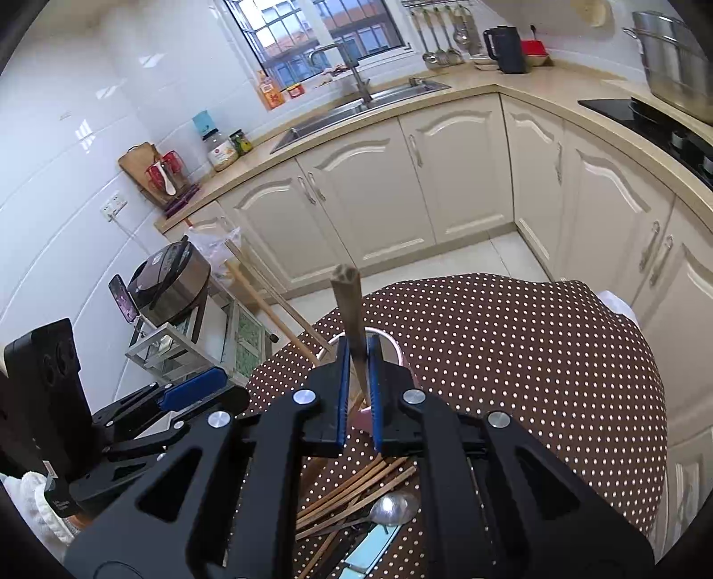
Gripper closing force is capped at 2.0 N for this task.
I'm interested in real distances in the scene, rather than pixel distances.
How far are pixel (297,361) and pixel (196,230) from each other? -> 1.121 meters
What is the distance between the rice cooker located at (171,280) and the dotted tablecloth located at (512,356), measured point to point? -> 0.917 meters
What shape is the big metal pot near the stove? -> The pot is cylindrical.
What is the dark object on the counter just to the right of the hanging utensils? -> It looks like a dark electric kettle or jug.
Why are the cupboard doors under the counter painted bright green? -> They aren't green; they're cream or off-white.
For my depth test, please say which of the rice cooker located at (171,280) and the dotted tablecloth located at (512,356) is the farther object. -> The rice cooker
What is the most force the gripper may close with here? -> The gripper may close with at most 2.0 N.
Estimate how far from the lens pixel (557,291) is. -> 0.293 meters
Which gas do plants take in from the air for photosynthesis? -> Carbon dioxide
